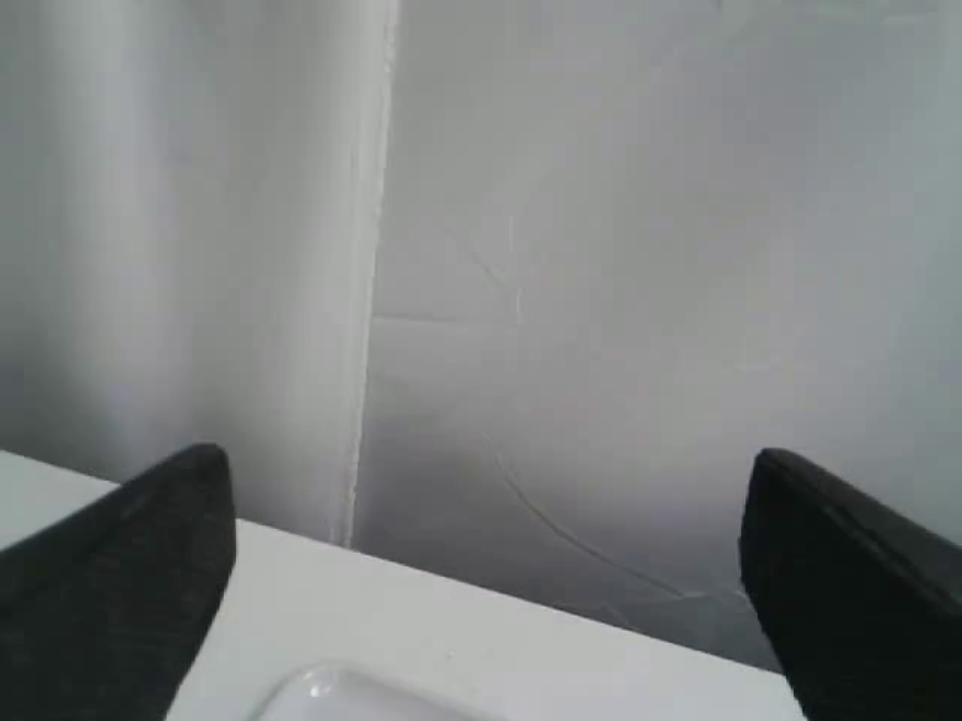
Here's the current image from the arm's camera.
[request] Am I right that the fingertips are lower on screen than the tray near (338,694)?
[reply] no
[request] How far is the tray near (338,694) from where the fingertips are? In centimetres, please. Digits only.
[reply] 39.3
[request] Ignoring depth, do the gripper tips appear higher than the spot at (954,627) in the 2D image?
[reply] yes
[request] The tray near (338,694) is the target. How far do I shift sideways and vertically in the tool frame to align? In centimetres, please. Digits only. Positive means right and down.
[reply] -8.4, 29.3
